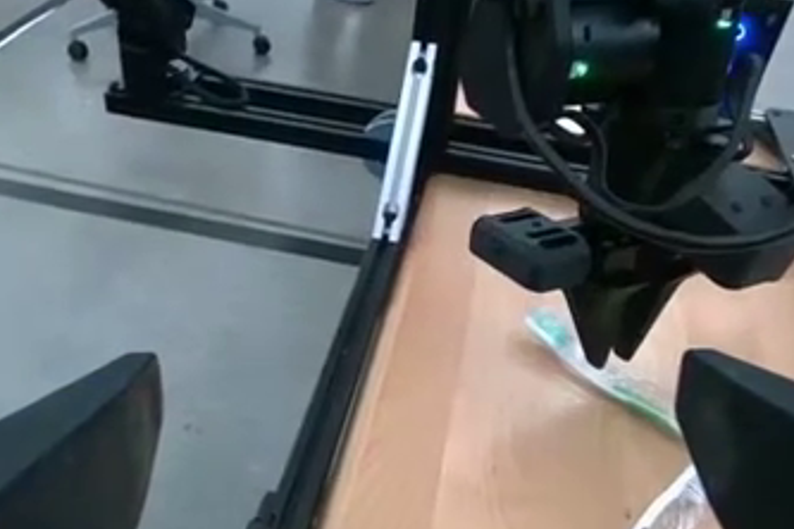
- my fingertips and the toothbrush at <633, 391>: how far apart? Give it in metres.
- ~0.377 metres
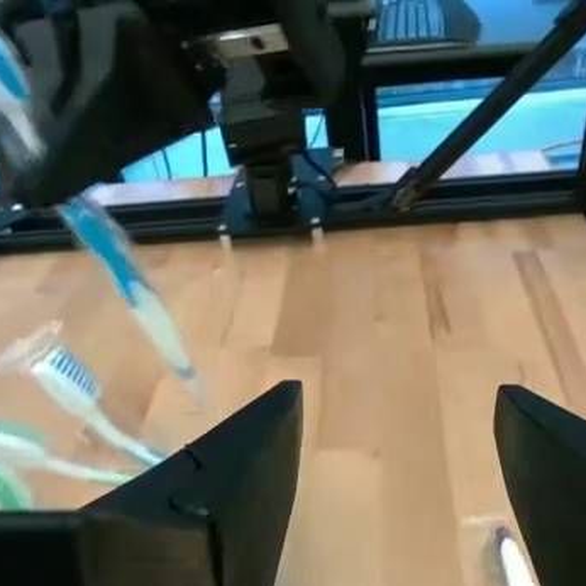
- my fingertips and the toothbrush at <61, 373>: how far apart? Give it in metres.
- ~0.166 metres
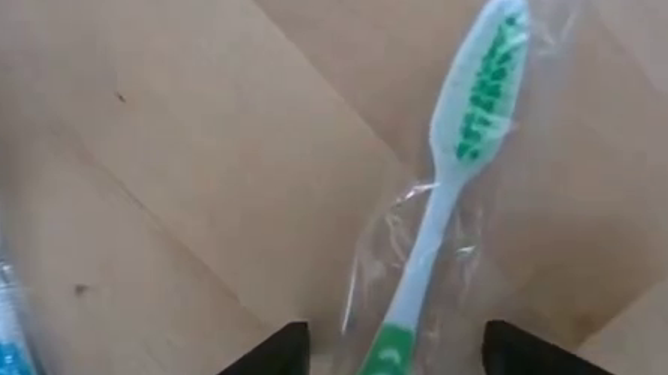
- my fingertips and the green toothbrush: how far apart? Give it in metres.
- ~0.056 metres
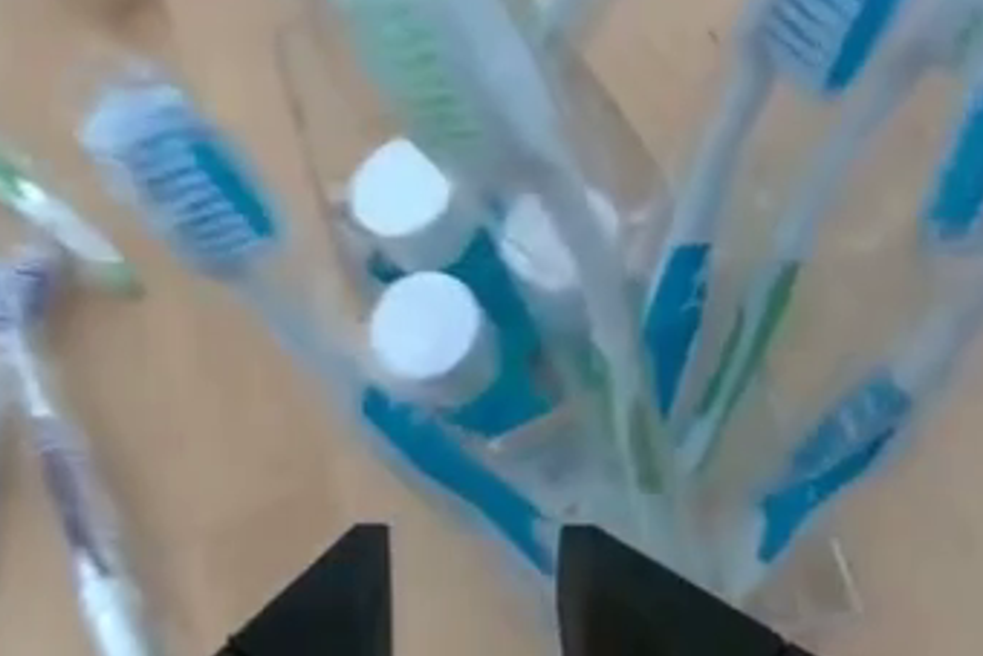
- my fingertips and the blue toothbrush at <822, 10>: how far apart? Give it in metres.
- ~0.072 metres
